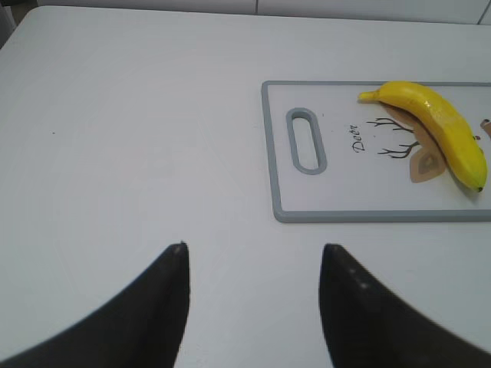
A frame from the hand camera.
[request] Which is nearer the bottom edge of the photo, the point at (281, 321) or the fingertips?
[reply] the point at (281, 321)
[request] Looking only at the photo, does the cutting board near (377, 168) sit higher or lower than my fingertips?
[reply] higher
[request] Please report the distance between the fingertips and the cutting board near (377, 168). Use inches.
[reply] 13.8 inches
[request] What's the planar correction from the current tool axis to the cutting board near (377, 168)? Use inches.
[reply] 5.7 inches to the right, then 2.9 inches down
